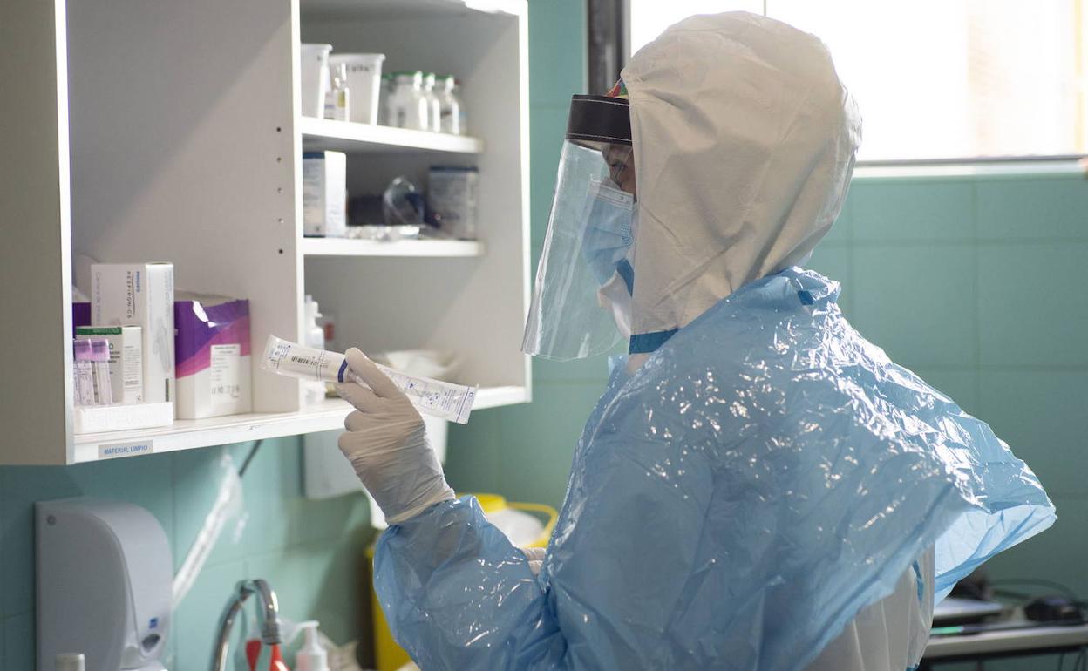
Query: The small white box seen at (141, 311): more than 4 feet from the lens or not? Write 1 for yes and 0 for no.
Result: 1
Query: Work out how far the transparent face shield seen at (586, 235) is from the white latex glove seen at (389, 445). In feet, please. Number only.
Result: 1
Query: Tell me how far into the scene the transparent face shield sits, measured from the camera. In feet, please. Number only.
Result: 5
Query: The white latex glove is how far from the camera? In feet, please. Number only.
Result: 5
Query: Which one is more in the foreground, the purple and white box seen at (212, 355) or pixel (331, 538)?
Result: purple and white box seen at (212, 355)
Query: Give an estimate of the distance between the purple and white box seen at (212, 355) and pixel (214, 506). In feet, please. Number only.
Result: 1
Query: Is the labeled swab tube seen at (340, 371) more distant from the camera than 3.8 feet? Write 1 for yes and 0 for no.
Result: 1
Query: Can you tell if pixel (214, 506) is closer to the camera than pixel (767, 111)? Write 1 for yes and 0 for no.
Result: 0
